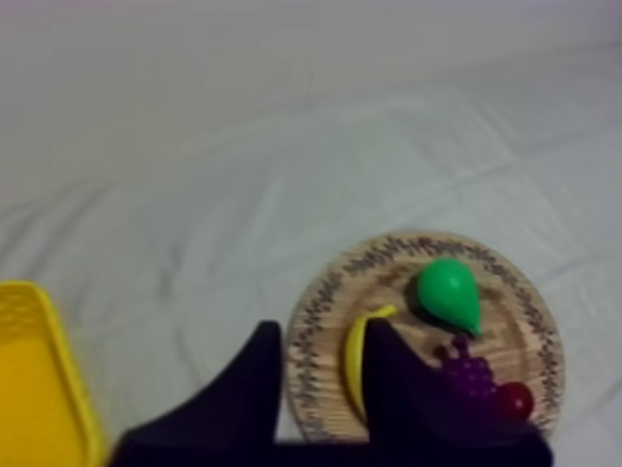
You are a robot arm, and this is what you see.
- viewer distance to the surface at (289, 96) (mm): 657
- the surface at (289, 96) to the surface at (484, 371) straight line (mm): 442
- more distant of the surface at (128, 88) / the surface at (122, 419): surface at (128, 88)
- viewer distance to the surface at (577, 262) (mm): 593
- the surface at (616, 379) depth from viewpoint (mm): 503
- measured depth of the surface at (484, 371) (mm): 454
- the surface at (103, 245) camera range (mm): 546
